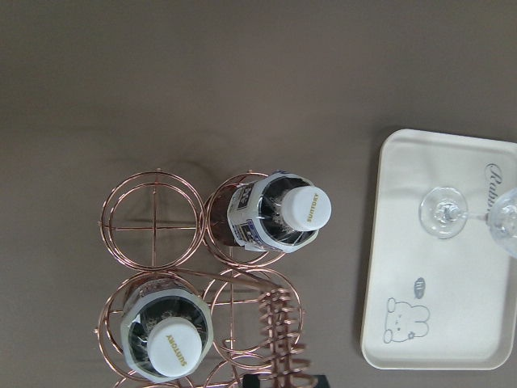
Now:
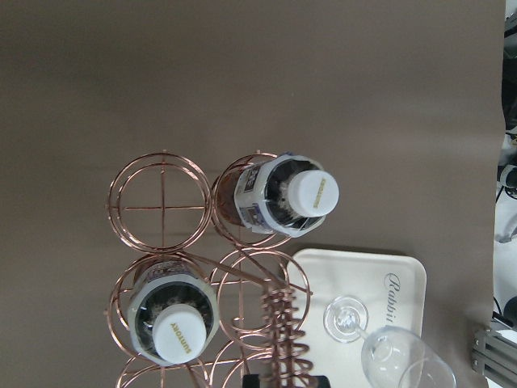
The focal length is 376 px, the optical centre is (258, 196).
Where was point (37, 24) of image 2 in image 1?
out of view
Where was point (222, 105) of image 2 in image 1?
out of view
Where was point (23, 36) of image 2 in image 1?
out of view
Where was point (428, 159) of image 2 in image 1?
out of view
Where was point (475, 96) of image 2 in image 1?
out of view
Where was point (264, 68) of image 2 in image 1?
out of view
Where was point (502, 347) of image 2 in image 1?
out of view
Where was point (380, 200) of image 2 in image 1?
[480, 78]
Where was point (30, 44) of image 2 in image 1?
out of view
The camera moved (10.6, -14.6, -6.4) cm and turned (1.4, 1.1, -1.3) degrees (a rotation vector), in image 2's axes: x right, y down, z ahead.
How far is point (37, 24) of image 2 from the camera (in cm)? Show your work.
In image 1: out of view, so can't triangulate
Depth by eye ≈ 47.8 cm
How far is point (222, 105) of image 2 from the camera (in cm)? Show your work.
In image 1: out of view, so can't triangulate
Depth by eye ≈ 52.7 cm
